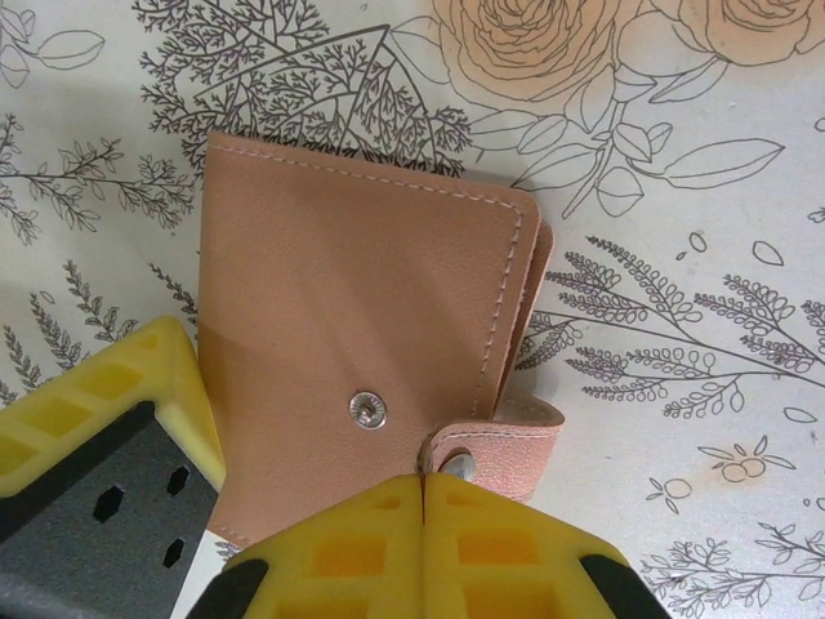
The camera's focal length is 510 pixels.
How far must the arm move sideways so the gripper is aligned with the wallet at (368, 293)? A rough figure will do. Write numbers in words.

One centimetre to the left.

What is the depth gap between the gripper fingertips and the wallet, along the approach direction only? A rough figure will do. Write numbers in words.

Three centimetres.

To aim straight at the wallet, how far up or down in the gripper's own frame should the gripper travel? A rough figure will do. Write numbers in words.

Three centimetres up.

